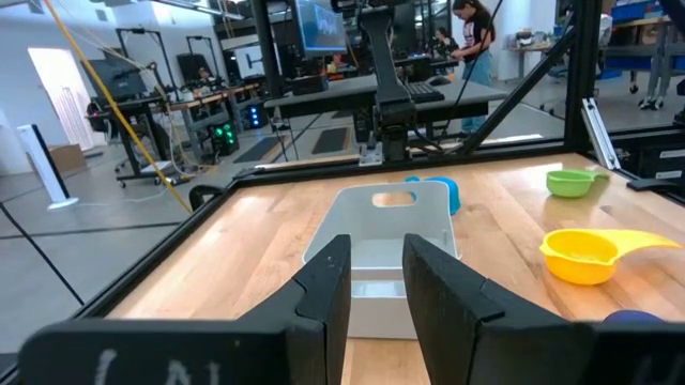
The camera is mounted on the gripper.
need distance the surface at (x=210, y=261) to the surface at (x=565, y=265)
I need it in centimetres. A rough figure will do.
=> 44 centimetres
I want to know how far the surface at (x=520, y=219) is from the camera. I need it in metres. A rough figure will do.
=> 0.47 metres
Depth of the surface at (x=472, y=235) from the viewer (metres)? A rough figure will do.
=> 0.46 metres
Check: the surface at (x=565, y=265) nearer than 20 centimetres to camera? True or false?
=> false
